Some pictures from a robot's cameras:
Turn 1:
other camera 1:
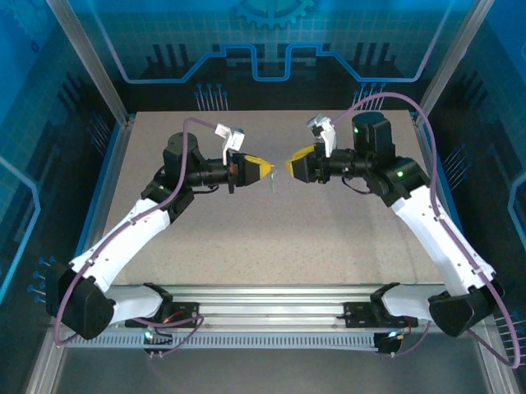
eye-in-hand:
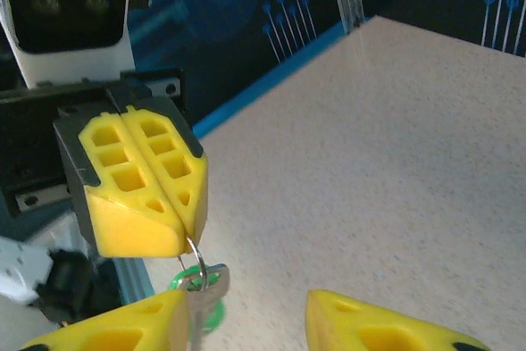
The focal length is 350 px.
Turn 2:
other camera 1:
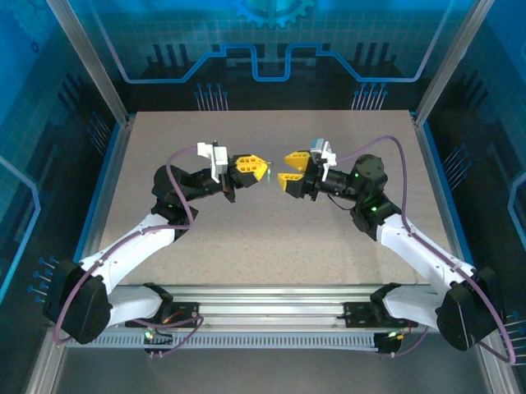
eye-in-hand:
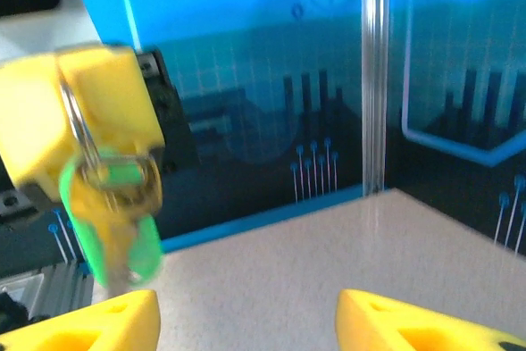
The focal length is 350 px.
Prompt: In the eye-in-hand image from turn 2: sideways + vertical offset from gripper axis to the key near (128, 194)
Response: 34 millimeters to the left and 23 millimeters up

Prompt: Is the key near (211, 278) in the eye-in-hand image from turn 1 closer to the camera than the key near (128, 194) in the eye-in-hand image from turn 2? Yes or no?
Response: No

